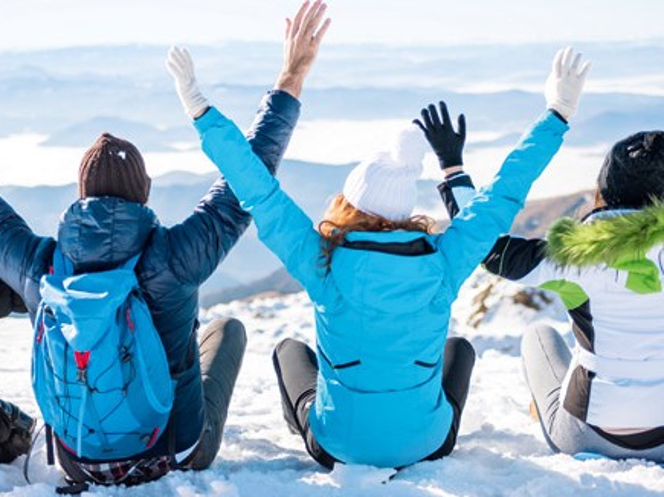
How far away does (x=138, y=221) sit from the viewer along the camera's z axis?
3.64 meters

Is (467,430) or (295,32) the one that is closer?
(295,32)

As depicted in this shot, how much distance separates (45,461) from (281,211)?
1972 mm

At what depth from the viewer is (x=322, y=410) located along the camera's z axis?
417cm

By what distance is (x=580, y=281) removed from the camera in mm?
4083

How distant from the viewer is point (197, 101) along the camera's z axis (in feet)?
12.3

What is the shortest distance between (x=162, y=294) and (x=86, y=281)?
381mm

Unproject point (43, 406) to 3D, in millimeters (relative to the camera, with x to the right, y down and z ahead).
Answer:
(-1364, 747, 3815)

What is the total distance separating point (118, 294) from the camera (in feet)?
11.5

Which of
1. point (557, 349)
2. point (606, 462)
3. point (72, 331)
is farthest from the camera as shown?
point (557, 349)

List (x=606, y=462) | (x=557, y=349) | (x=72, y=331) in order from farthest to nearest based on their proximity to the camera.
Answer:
(x=557, y=349)
(x=606, y=462)
(x=72, y=331)

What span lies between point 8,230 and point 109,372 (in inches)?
33.2

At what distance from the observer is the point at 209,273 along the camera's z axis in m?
3.83

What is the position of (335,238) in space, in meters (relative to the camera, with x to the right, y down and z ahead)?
(0.01, -0.05, 3.84)

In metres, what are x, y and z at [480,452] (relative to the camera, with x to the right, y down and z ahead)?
(0.85, 1.17, 4.71)

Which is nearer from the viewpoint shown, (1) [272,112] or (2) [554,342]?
(1) [272,112]

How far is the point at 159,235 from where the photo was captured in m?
3.71

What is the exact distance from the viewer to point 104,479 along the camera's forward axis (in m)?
3.85

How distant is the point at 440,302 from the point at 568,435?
1191 millimetres

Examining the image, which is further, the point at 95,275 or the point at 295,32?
the point at 295,32

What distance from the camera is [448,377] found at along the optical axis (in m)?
4.68

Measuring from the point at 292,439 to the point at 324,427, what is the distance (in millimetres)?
1137

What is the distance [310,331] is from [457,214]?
24.8ft
